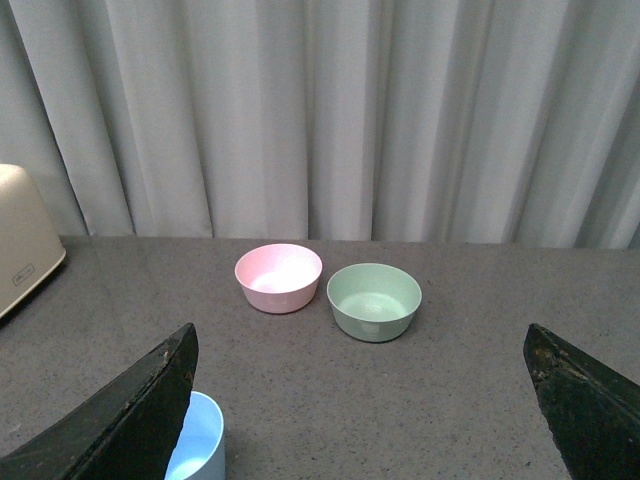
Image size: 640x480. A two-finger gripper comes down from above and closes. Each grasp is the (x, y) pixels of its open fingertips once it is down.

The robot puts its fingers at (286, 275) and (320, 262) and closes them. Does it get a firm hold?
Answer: Yes

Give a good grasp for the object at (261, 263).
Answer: [[226, 295], [258, 287]]

